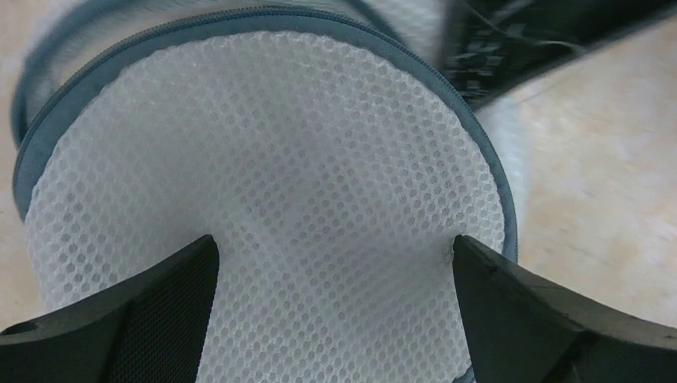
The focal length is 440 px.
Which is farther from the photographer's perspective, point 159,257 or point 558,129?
point 558,129

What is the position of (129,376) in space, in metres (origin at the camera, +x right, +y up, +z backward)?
(-0.042, -0.037, -0.085)

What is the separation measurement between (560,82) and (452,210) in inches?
3.32

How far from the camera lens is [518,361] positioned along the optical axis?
9.5cm

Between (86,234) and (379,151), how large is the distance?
92 millimetres

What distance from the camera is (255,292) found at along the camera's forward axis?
0.143 m

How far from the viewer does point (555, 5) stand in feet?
0.412

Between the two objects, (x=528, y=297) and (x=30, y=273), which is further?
(x=30, y=273)

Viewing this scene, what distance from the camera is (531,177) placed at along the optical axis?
188 mm

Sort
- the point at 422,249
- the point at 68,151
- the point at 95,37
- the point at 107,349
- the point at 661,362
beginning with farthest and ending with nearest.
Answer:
the point at 95,37, the point at 422,249, the point at 68,151, the point at 107,349, the point at 661,362

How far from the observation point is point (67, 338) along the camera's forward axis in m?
0.066

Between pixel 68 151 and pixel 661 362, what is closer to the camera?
pixel 661 362

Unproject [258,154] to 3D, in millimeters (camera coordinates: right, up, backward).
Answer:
(-25, 12, -135)

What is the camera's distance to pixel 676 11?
0.111 metres

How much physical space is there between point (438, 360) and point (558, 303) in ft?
0.246

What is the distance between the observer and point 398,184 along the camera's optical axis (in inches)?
5.60

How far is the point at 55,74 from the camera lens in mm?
173

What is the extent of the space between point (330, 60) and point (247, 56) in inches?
0.96

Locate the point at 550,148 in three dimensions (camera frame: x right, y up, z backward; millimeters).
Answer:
(91, 19, -186)

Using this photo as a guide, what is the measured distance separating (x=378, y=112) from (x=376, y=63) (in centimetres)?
1.5

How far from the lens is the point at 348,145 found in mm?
138

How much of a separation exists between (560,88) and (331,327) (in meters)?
0.135

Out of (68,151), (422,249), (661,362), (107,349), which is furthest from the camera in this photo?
(422,249)
